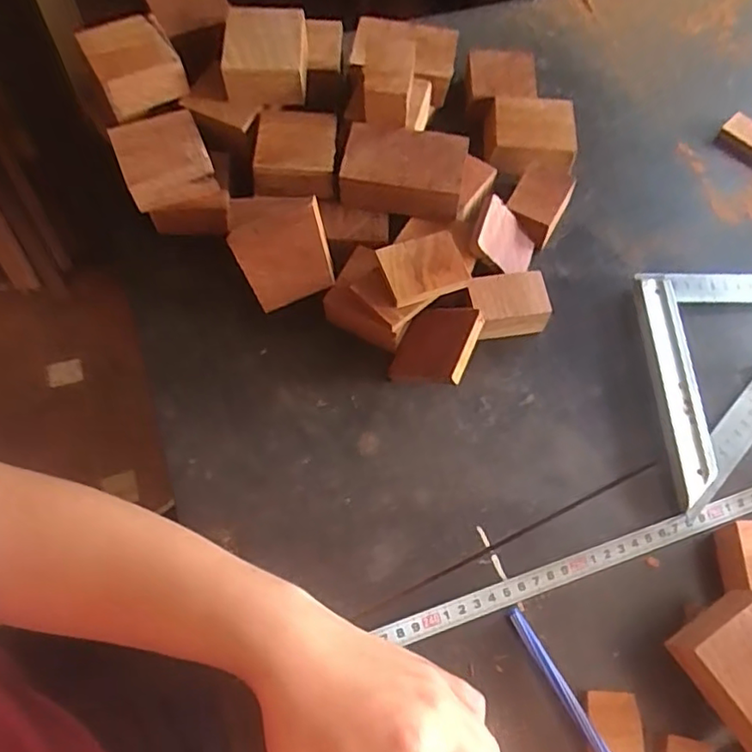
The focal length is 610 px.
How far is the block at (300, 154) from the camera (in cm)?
44.6
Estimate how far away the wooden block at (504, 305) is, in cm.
44.0
